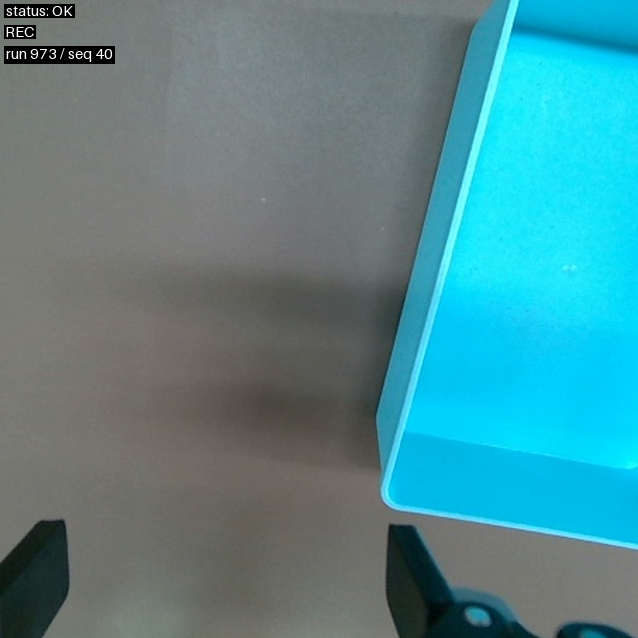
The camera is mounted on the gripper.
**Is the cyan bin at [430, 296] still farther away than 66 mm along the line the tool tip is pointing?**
yes

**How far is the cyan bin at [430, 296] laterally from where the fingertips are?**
right 108 mm

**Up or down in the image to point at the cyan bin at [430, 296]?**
up

